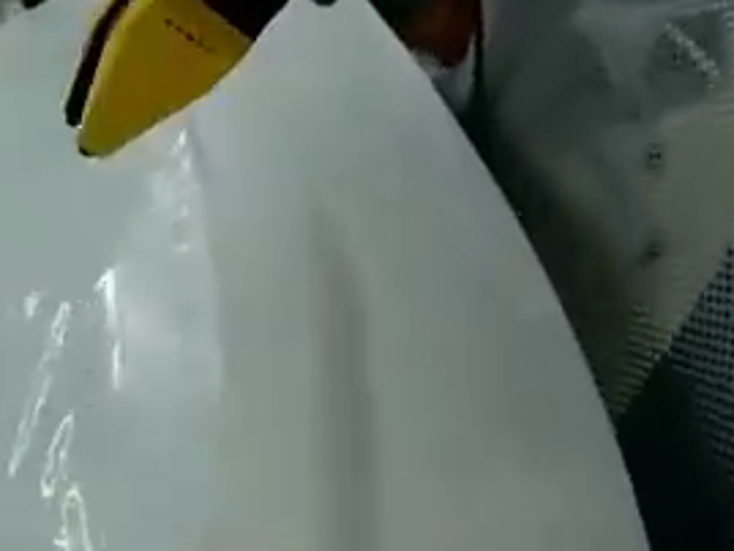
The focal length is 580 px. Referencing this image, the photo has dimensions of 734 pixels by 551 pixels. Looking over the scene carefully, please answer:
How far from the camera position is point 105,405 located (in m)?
0.207

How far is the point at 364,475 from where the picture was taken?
179 millimetres

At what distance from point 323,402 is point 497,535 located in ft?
0.250

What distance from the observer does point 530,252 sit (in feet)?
0.756

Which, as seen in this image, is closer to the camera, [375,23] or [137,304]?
[137,304]

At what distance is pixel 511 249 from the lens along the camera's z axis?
0.233m

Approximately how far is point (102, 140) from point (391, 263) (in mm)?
131

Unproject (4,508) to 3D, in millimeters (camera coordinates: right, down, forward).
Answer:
(-137, 91, 179)

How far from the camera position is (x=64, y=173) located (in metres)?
0.318

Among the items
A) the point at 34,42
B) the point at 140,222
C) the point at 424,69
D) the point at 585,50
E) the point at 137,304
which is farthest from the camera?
the point at 34,42

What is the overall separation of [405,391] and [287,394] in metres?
0.042

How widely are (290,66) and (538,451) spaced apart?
10.74 inches

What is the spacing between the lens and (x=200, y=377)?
0.211 m

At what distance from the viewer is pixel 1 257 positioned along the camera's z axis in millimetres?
276

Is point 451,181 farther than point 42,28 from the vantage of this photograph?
No

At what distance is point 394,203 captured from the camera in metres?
0.257

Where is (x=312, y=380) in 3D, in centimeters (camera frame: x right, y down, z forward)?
(-1.9, 3.7, 20.5)

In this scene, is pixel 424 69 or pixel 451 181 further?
pixel 424 69

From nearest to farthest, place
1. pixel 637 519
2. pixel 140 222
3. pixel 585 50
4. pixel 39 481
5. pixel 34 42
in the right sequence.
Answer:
pixel 637 519
pixel 39 481
pixel 585 50
pixel 140 222
pixel 34 42

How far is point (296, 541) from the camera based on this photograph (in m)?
0.167

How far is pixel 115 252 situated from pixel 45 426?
9.6 centimetres

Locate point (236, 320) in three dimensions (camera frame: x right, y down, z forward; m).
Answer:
(-0.052, 0.018, 0.226)

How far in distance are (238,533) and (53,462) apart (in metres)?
0.084
